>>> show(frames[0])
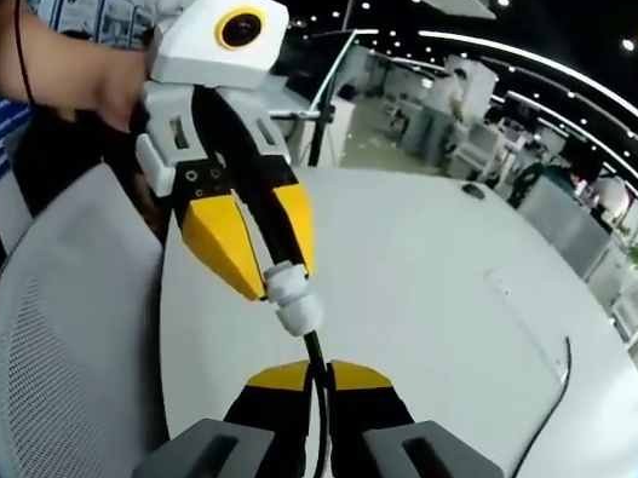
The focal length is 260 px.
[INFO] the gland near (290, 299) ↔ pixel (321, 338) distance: 0.21 metres
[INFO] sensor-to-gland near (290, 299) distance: 0.11 metres
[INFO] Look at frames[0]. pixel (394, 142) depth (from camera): 3.97 metres
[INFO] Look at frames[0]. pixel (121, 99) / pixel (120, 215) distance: 0.21 metres
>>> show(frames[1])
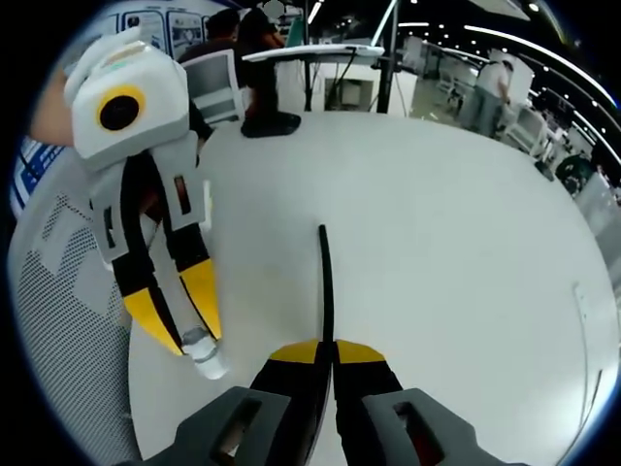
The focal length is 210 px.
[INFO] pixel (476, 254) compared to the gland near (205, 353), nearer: the gland near (205, 353)
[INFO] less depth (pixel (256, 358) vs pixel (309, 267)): pixel (256, 358)
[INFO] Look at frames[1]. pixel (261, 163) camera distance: 0.24 metres
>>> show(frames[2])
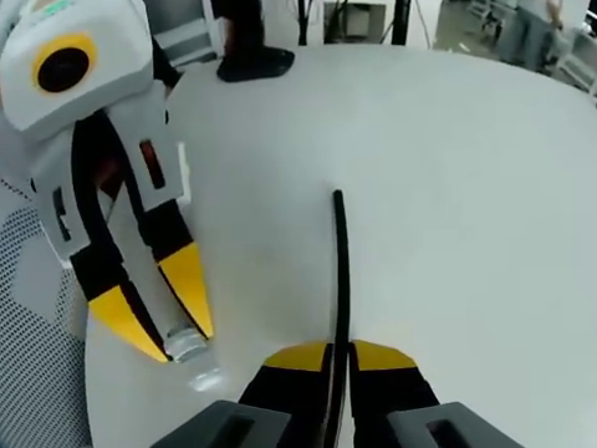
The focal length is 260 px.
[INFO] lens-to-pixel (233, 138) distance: 0.22 metres
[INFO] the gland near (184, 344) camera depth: 0.11 metres
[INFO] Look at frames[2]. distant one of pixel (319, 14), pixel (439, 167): pixel (319, 14)
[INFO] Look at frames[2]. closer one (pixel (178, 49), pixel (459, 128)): pixel (459, 128)
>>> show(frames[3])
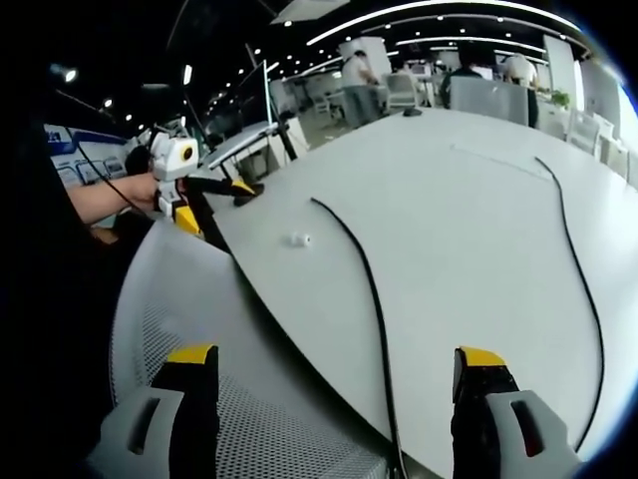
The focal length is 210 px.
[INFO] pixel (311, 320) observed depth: 0.24 metres
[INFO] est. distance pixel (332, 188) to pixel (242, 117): 0.66 metres
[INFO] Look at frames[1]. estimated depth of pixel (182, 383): 0.10 metres
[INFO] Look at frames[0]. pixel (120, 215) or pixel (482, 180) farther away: pixel (482, 180)
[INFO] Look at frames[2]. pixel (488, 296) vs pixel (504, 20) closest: pixel (488, 296)
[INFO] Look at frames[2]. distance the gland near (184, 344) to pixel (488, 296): 0.17 metres
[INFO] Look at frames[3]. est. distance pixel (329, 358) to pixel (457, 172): 0.42 metres
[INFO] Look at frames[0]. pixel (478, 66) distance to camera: 3.28 metres
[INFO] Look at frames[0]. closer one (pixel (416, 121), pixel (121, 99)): pixel (121, 99)
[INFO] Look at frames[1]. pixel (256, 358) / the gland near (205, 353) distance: 0.04 metres
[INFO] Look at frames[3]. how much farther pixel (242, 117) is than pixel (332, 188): 0.29 metres
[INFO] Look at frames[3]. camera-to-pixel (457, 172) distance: 0.37 metres
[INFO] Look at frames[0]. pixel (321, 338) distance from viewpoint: 0.29 metres
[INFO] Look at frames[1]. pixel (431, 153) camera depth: 0.27 metres
